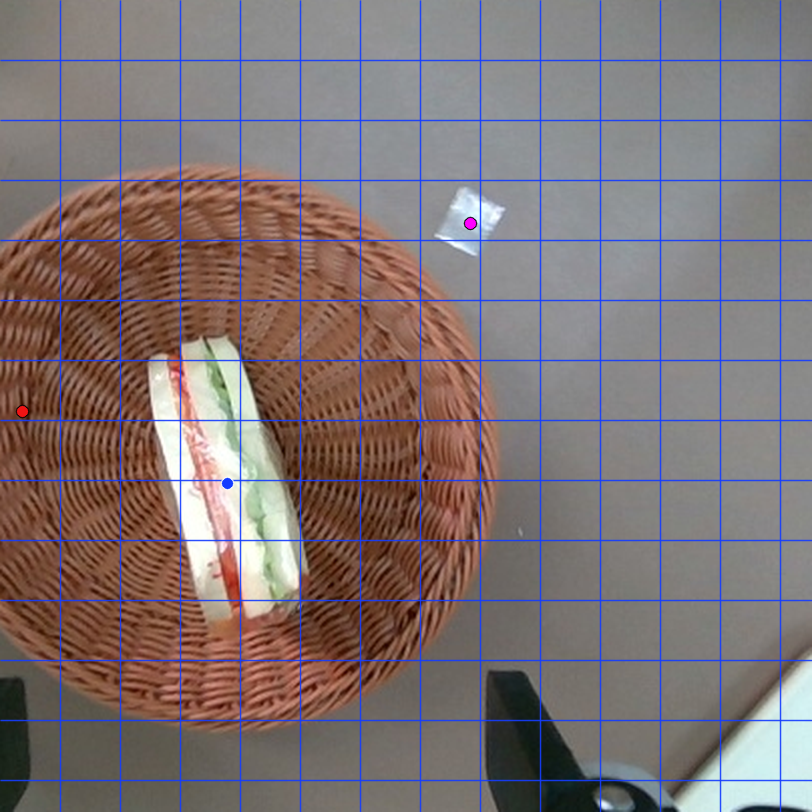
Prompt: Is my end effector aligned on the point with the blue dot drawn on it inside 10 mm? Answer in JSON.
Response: {"result": false}

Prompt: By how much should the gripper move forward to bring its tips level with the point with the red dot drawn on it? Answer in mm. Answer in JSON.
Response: {"result_mm": 281}

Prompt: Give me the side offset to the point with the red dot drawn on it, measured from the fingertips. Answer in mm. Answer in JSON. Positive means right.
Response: {"right_mm": -148}

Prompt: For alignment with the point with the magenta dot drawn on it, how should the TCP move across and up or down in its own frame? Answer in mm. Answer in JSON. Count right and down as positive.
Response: {"right_mm": 101, "down_mm": -103}

